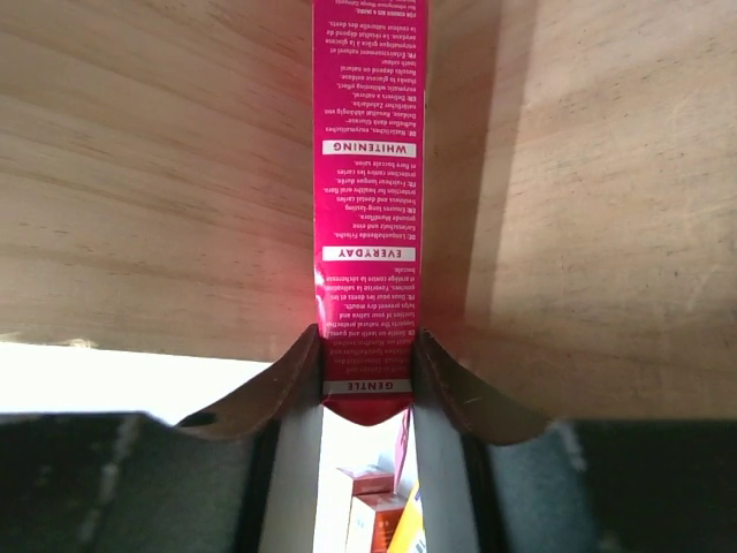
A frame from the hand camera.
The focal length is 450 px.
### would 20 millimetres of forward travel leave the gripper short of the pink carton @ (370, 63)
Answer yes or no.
Yes

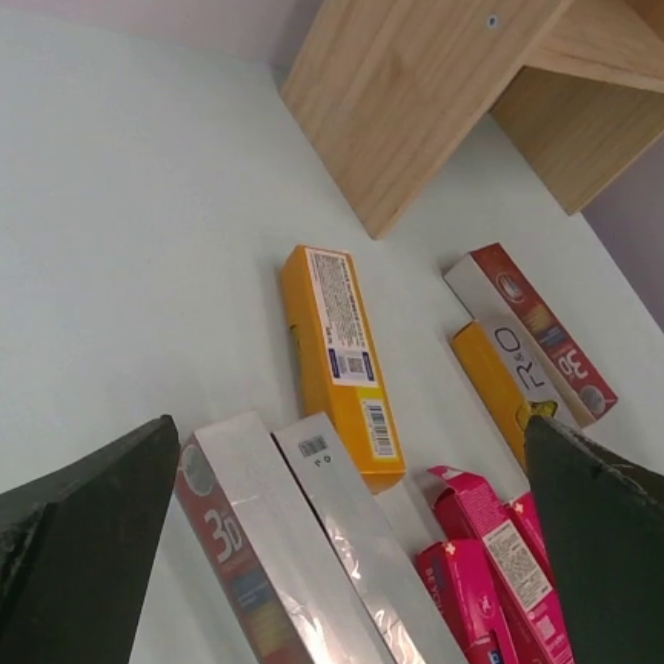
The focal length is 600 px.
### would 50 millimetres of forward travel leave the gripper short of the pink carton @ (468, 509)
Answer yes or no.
Yes

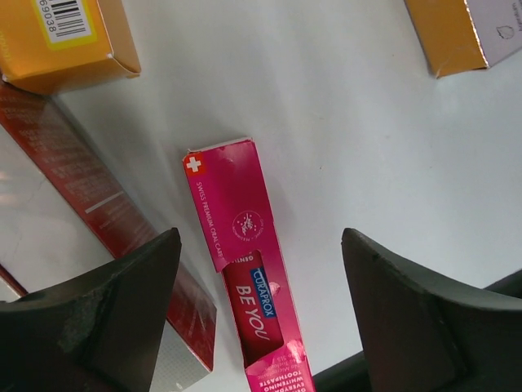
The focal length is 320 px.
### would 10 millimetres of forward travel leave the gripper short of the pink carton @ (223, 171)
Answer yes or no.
Yes

